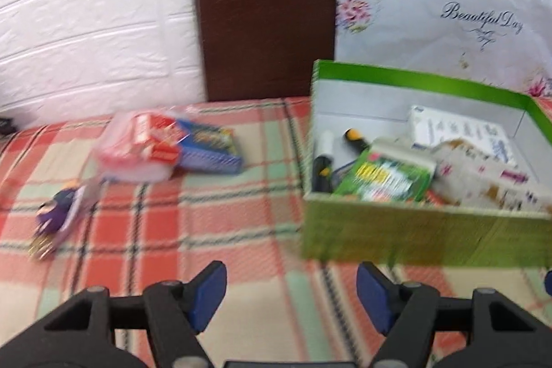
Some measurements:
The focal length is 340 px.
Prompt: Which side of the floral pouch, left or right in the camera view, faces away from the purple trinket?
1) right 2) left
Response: 1

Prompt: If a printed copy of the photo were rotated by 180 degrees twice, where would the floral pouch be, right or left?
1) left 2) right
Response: 2

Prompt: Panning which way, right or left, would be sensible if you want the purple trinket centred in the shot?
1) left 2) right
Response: 1

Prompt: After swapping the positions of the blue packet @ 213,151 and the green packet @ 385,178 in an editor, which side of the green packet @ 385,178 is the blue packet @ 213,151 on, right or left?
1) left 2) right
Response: 2

